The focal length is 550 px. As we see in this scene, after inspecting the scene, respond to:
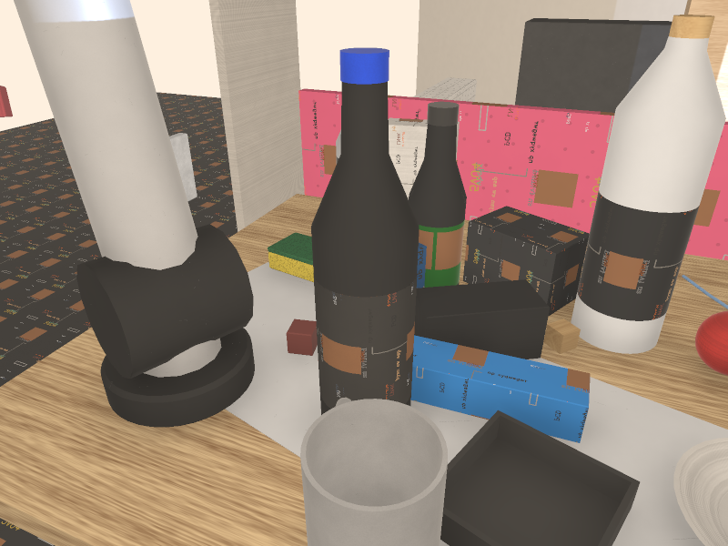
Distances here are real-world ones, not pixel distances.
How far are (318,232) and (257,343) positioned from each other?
0.247 m

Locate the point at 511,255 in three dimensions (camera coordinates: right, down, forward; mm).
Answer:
(168, -20, 622)

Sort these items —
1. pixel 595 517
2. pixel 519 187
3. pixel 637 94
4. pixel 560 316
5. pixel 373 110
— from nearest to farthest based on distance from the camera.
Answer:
pixel 373 110
pixel 595 517
pixel 637 94
pixel 560 316
pixel 519 187

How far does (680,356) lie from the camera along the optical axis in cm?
55.7

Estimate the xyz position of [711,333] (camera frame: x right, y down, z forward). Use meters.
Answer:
(0.327, 0.057, 0.515)

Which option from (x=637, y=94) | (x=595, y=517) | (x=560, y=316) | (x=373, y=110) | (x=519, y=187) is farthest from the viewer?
(x=519, y=187)

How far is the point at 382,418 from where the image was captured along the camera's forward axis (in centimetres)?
35.2

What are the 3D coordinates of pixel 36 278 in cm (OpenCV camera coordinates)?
(-138.5, 2.5, 231.8)

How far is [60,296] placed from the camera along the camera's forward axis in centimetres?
219.2

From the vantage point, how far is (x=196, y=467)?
43.3 centimetres

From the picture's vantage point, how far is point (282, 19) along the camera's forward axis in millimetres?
1971

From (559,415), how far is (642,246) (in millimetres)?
181

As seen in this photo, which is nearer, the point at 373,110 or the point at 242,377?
the point at 373,110

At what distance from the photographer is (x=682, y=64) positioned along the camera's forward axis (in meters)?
0.451

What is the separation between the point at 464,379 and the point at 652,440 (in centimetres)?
16.2

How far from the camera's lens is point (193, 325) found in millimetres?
450

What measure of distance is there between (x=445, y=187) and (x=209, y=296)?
250 mm

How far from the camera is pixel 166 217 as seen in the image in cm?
43.7

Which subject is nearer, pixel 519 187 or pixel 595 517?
pixel 595 517

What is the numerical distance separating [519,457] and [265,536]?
203 mm

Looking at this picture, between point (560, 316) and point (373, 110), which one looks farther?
point (560, 316)

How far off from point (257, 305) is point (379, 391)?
276mm

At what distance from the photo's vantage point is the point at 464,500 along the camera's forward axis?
1.316 feet
